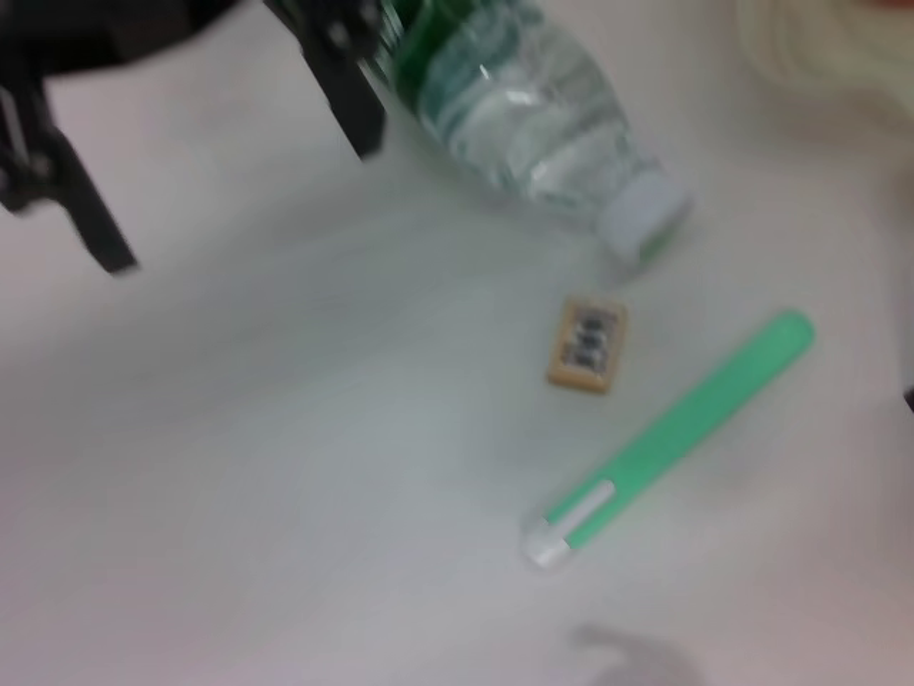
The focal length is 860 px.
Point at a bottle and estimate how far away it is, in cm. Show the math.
Location: (529, 107)
Endpoints: (470, 172), (592, 58)
Apparent span = sqrt((592 - 470)^2 + (172 - 58)^2) = 167 px
Actual span: about 5.7 cm
Depth = focal length * actual span / apparent span = 860 * 5.7 / 167 = 29.4 cm
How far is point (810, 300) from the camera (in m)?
0.311
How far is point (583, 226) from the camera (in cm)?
33.0
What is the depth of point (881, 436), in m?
0.294
